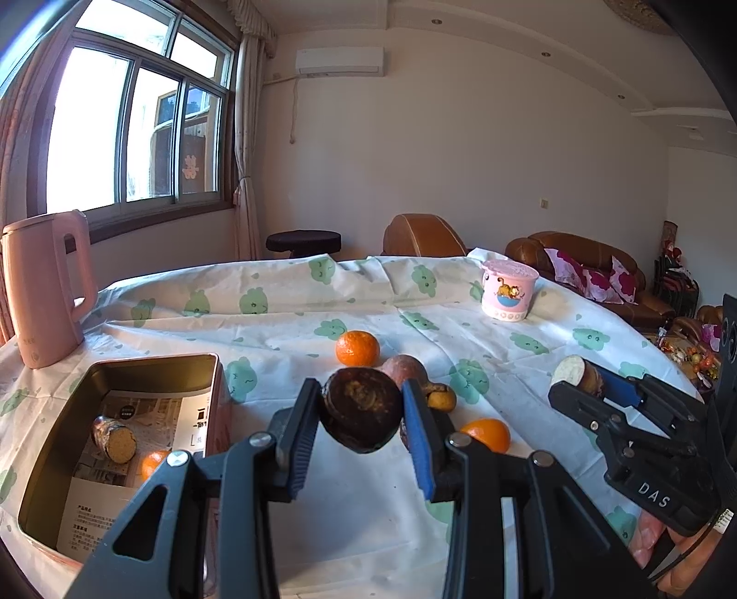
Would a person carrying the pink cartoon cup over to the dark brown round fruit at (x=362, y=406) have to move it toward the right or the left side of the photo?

Left

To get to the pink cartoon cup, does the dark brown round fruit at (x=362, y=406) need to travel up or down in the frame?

Up

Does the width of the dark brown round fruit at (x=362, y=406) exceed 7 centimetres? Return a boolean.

False

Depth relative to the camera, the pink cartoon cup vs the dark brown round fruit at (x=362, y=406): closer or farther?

Farther

